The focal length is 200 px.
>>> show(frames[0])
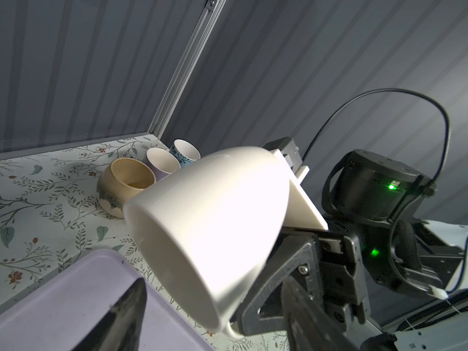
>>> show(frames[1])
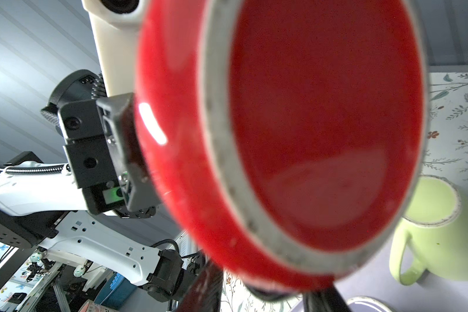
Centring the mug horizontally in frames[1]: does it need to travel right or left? Left.
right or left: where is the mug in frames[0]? Left.
